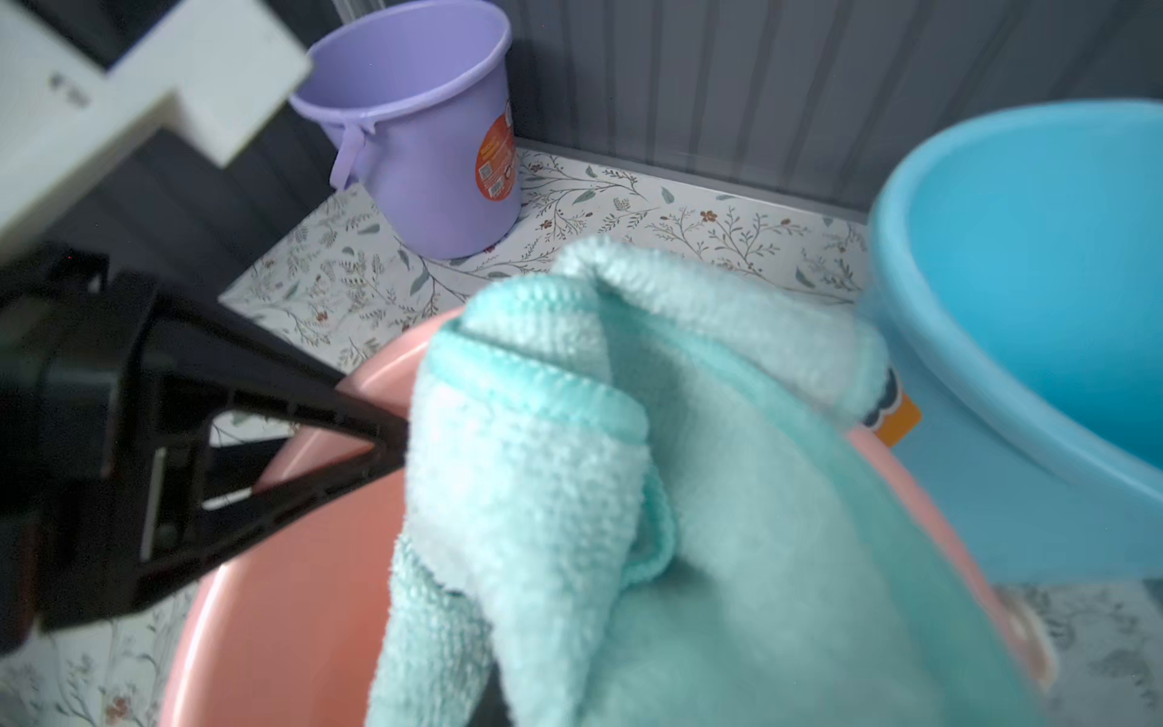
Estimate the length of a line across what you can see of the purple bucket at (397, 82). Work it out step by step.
Physical span ~ 16.9 cm
Opposite edges: (327, 135), (511, 125)
Apparent span = sqrt((511 - 327)**2 + (135 - 125)**2) = 184 px
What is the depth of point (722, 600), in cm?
6.9
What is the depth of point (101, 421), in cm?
7.6
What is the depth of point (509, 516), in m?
0.06
